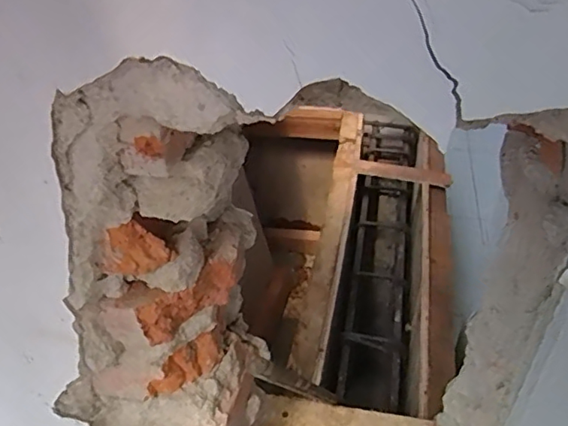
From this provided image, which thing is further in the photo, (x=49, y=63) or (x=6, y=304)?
(x=6, y=304)

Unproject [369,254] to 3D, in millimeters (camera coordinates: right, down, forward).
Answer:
(206, 99, 1336)

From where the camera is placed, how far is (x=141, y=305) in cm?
34.8

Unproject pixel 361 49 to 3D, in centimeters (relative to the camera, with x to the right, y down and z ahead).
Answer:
(2.7, -5.7, 19.4)

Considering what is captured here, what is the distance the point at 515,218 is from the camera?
35.6 centimetres

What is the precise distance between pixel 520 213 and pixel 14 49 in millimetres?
292

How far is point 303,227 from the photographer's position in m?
1.503

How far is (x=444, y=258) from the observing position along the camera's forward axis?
917 millimetres

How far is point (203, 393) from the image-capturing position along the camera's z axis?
41.8 centimetres

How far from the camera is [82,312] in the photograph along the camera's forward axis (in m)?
0.337

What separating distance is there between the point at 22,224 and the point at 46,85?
0.089 m

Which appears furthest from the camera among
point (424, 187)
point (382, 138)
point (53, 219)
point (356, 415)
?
point (382, 138)

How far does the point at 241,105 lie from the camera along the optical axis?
0.217m

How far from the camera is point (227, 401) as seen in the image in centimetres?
43.6

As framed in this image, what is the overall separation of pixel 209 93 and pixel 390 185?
3.297 feet

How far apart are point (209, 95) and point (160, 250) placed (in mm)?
136

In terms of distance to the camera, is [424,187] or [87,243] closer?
[87,243]

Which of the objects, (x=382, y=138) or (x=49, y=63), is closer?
(x=49, y=63)

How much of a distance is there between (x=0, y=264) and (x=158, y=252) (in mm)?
83

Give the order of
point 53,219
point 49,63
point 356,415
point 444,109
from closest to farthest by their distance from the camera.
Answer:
1. point 444,109
2. point 49,63
3. point 53,219
4. point 356,415

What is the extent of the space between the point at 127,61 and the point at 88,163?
0.066 metres

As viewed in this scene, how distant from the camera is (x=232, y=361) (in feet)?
1.456

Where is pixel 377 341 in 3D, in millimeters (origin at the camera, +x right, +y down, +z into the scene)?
(145, 199, 858)
